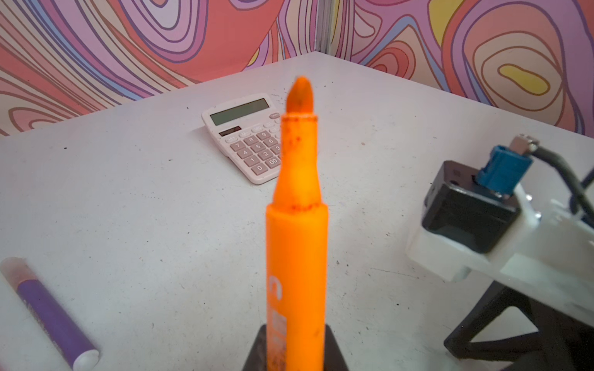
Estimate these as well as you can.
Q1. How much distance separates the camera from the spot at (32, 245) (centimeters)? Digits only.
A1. 25.0

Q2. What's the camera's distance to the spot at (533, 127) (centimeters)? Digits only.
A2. 47.3

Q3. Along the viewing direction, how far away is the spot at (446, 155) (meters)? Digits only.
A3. 0.396

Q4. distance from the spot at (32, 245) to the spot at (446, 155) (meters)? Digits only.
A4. 0.516

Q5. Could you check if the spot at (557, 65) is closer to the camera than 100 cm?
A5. yes

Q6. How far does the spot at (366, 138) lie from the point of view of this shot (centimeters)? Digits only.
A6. 42.6

